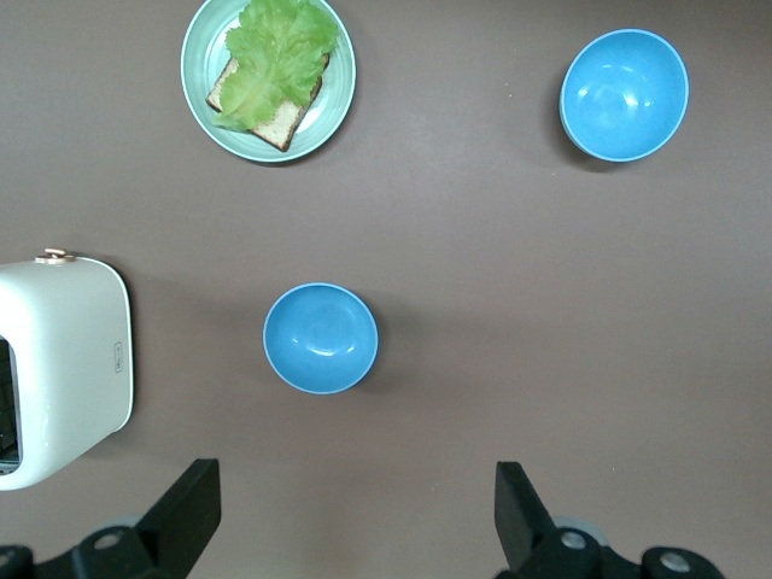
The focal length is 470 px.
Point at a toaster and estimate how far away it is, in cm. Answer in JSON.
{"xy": [65, 314], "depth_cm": 48.4}
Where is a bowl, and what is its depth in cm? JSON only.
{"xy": [625, 85], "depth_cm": 52.5}
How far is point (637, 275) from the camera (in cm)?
57.1
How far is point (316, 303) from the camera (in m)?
0.58
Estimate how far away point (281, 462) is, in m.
0.63
